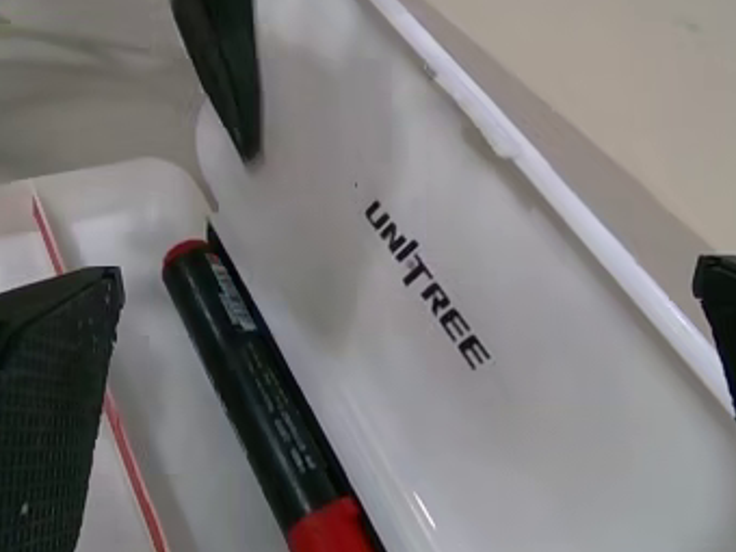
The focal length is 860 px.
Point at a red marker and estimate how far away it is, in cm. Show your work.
Pixel: (321, 518)
Edges: (252, 463), (310, 435)
Apparent span = sqrt((310 - 252)**2 + (463 - 435)**2) = 64 px
Physical span ~ 1.6 cm
Depth = focal length * physical span / apparent span = 860 * 1.6 / 64 = 21.5 cm
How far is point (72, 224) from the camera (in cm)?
27.6
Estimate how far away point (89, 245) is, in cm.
27.2
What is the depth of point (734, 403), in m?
0.09
